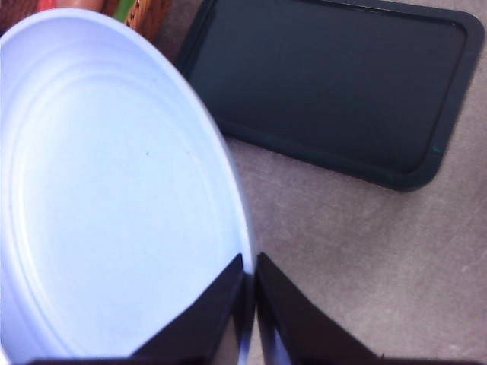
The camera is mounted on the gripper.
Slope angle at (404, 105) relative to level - 1°
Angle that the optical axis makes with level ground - 68°
